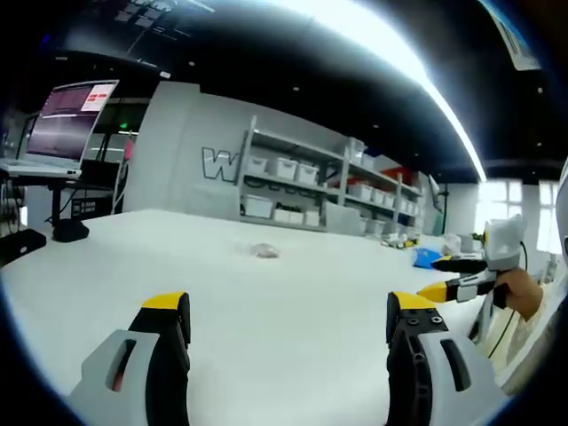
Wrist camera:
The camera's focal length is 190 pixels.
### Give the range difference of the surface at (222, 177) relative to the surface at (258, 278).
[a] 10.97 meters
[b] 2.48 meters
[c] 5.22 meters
[b]

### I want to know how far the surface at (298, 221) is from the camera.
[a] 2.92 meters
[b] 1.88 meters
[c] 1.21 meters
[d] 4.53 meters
[a]

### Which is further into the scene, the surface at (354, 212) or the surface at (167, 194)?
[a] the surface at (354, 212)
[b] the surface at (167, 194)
[b]

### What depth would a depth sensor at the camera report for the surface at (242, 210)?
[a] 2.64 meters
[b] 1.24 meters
[a]

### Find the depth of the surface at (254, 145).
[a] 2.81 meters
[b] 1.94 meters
[a]

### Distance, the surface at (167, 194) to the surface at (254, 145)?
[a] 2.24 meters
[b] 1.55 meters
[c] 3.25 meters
[b]

